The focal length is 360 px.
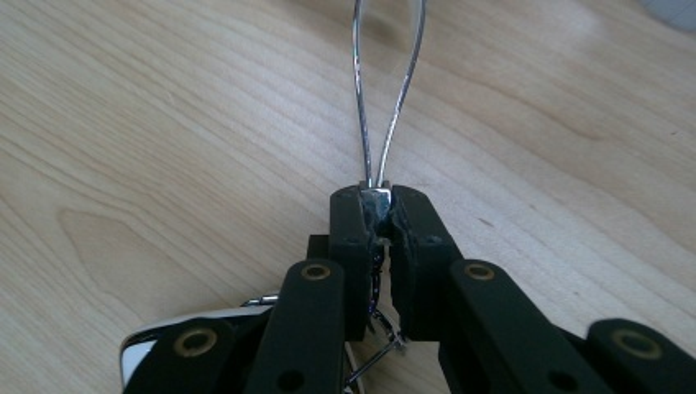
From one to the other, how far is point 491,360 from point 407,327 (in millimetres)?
28

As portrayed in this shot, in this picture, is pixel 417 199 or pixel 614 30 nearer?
pixel 417 199

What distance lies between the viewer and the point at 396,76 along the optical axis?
133 mm

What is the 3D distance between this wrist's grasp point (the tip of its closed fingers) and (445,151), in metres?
0.037

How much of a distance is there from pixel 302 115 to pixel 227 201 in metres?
0.041

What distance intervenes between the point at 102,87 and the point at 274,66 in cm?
6.7

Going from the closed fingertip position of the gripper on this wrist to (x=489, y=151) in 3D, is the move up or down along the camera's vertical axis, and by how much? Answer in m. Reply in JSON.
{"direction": "up", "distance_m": 0.022}

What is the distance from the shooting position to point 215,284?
0.399ft

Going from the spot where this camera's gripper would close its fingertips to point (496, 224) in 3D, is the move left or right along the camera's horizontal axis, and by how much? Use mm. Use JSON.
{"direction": "right", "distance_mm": 42}

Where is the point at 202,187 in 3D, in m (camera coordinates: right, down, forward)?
(-0.052, -0.003, 0.128)

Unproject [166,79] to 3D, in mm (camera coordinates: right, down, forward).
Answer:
(-69, -45, 136)

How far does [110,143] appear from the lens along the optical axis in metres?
0.132

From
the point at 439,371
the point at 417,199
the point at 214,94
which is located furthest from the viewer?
the point at 214,94

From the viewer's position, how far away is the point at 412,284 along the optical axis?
2.98 inches

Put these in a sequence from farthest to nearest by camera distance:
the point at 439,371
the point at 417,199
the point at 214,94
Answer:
the point at 214,94 → the point at 439,371 → the point at 417,199

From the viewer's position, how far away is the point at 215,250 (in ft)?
0.406

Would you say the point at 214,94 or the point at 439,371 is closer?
the point at 439,371

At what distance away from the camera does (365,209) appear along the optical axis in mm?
93

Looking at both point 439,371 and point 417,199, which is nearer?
point 417,199

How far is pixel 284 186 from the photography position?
127mm

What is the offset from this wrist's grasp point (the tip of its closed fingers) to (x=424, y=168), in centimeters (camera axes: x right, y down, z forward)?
(1.8, -1.7, 1.4)

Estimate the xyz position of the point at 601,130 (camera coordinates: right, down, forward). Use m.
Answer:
(0.091, -0.024, 0.126)

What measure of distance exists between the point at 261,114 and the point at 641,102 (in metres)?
0.138

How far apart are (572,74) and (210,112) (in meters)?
0.134

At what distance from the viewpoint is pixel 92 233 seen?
12.6 cm

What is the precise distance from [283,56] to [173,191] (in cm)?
6.5

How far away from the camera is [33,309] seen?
0.402 feet
